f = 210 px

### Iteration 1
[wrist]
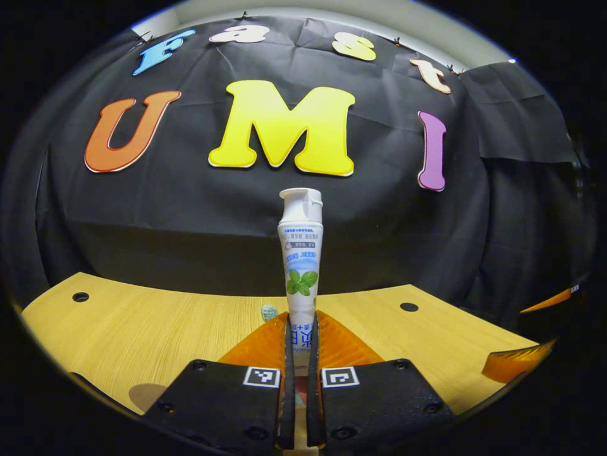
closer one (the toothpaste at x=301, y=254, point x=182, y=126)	The toothpaste at x=301, y=254
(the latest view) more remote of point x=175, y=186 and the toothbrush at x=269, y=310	Point x=175, y=186
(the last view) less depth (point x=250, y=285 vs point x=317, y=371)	Point x=317, y=371

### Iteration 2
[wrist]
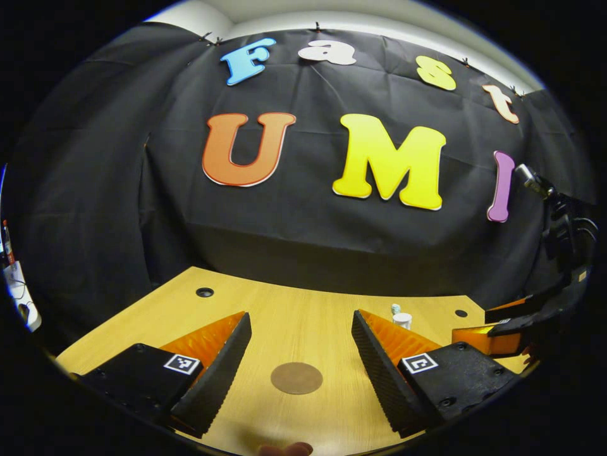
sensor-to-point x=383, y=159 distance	52.8 cm
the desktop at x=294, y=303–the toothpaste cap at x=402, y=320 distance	33.6 cm

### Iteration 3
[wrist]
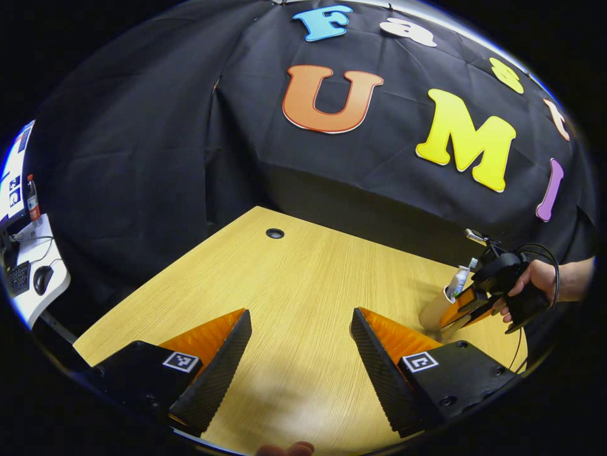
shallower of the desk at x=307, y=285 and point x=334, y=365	Point x=334, y=365
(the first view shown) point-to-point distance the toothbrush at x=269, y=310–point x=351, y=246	35.5 cm
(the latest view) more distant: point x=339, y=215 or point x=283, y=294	Point x=339, y=215

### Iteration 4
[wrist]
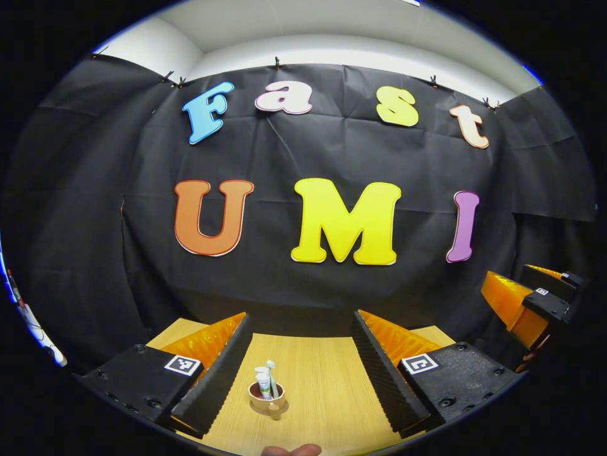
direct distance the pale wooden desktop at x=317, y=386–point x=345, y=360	16.1 cm
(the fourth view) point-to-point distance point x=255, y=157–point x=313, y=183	23.7 cm
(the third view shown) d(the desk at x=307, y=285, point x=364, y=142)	46.7 cm
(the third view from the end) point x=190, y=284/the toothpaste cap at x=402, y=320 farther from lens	Point x=190, y=284
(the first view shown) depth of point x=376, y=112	46.6 cm
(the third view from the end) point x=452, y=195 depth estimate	49.5 cm
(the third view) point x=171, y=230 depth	64.1 cm
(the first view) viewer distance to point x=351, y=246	49.4 cm
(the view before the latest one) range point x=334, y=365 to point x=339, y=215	50.2 cm
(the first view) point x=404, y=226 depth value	51.8 cm
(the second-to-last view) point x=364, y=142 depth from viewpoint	52.2 cm
